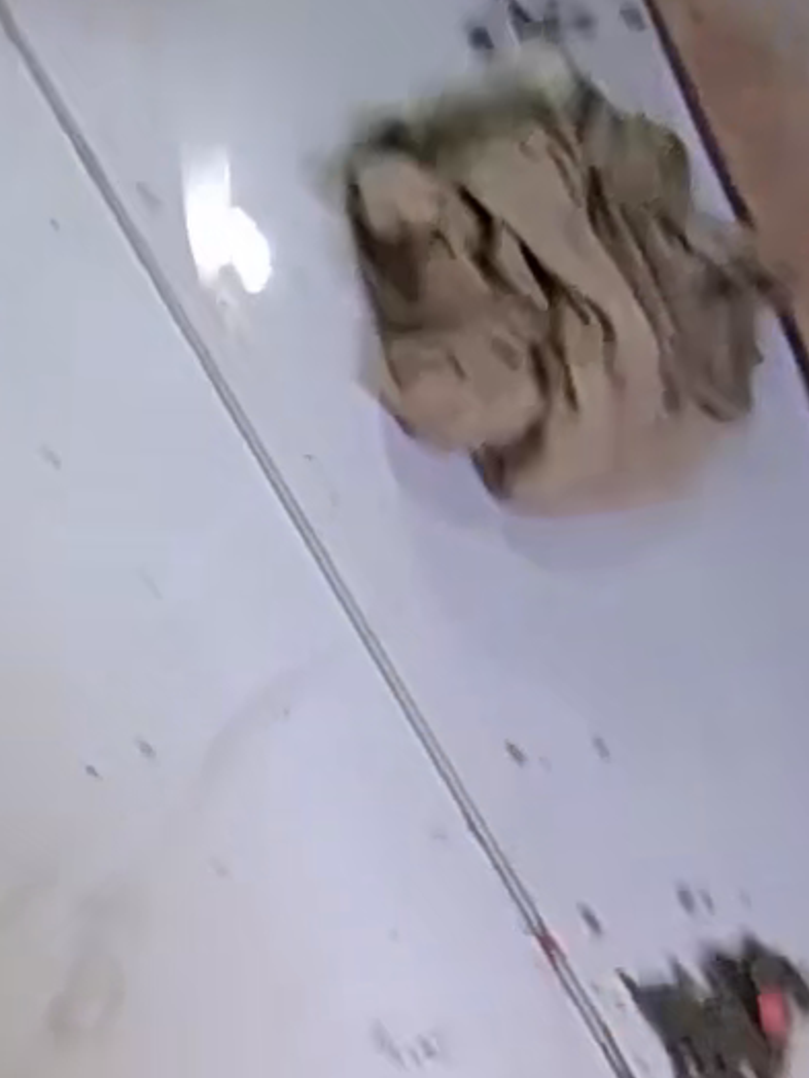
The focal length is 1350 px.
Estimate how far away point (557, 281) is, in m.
0.536
